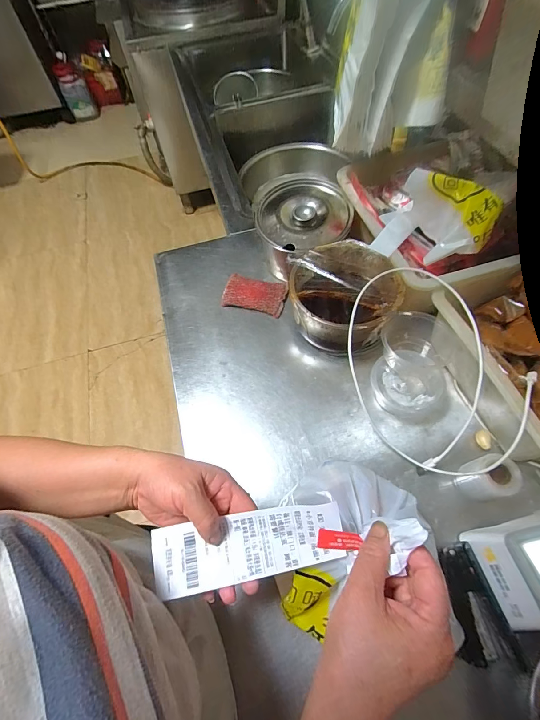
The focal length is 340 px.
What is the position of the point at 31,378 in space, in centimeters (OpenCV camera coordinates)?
(-107.6, 8.1, 153.1)

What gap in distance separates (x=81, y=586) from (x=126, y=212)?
2.236 m

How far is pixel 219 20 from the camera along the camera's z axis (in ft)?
4.424

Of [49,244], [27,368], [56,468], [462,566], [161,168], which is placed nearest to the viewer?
[56,468]

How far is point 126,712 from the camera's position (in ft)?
0.622

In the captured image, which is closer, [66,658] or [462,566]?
[66,658]

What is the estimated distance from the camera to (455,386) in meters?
0.540

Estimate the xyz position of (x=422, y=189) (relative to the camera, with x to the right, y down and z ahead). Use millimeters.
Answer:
(232, -259, 514)

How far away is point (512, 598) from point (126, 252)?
203.4 cm

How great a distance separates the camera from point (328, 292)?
53.1cm

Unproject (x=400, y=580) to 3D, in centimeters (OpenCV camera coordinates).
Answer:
(10.0, 16.8, 25.8)

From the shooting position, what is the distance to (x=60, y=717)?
6.74 inches

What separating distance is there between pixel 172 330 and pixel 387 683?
55.8cm

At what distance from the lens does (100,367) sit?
151.2cm

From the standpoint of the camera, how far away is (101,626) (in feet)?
0.685

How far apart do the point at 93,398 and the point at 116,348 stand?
24.8 centimetres

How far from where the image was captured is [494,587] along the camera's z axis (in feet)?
1.267

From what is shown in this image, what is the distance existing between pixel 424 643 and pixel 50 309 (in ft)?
6.450

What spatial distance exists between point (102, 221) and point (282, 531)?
222.0 centimetres

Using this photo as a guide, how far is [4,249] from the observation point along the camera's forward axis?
6.248 feet

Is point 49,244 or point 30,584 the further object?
point 49,244

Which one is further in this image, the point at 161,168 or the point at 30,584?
the point at 161,168

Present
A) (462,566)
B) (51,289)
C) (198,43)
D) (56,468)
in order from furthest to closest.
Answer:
(51,289) > (198,43) > (462,566) > (56,468)
